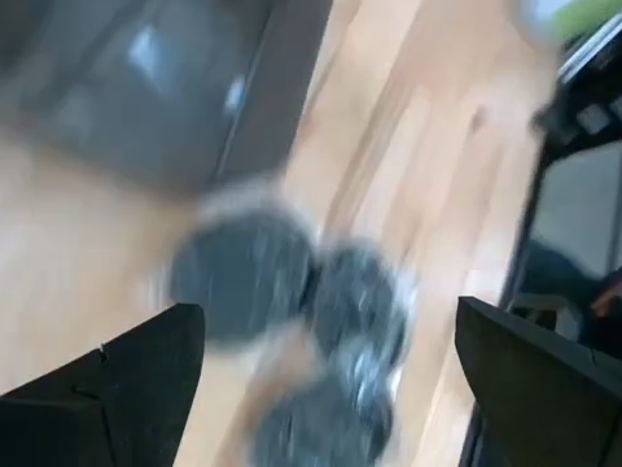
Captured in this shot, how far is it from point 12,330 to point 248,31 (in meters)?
0.23

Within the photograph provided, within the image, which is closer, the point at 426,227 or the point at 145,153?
the point at 145,153

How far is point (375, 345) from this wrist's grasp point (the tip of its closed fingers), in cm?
19.2

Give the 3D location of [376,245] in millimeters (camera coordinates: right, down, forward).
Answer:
(48, 9, 315)

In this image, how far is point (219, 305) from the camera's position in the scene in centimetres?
23.7

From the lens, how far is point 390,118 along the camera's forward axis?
0.34 metres

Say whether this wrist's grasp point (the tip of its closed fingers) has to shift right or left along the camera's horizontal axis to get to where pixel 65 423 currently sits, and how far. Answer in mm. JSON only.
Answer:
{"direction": "left", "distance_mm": 35}

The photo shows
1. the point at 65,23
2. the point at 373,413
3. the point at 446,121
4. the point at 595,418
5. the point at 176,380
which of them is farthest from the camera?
the point at 446,121

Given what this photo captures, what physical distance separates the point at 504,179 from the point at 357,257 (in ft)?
0.66

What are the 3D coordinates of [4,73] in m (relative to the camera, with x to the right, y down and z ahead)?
(-0.156, -0.081, 0.204)

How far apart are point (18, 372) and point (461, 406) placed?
1.003 ft

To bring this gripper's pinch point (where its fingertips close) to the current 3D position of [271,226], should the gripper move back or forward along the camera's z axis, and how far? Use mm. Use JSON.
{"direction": "forward", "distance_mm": 151}

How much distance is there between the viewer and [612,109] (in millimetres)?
624

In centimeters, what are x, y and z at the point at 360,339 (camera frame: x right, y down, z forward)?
(3.3, 7.0, 27.8)

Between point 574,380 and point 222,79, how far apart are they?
0.25m

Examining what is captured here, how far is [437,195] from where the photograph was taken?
356 millimetres

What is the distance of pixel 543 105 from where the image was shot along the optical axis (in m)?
0.46

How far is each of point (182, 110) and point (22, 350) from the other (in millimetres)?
155

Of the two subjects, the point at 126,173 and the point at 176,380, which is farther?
the point at 126,173

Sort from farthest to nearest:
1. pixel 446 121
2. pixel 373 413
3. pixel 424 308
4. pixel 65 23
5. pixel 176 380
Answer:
pixel 446 121, pixel 424 308, pixel 373 413, pixel 65 23, pixel 176 380

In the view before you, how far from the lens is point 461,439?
0.33 m

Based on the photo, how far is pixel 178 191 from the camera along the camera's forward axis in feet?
0.79

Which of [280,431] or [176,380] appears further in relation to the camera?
[280,431]

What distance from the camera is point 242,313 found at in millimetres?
243

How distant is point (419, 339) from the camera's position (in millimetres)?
324

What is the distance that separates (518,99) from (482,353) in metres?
0.42

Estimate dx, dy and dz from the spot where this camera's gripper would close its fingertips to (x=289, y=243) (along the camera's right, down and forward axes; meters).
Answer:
(-0.018, -0.014, 0.157)
